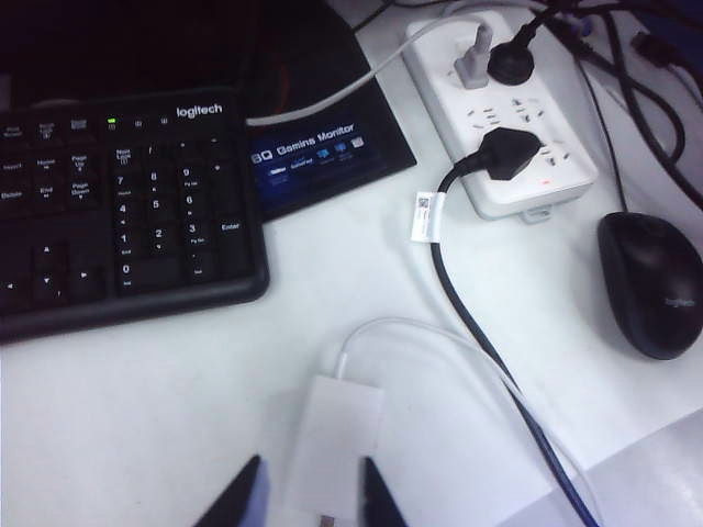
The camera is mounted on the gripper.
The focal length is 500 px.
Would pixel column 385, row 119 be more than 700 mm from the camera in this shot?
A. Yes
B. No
B

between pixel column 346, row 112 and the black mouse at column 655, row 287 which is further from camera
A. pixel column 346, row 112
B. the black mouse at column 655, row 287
A

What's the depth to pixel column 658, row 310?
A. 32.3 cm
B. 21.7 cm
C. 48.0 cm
A

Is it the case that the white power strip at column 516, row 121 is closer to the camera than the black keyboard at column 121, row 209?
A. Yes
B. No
B

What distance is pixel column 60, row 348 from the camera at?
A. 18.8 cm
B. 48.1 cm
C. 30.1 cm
C

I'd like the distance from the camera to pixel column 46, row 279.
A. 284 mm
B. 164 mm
A

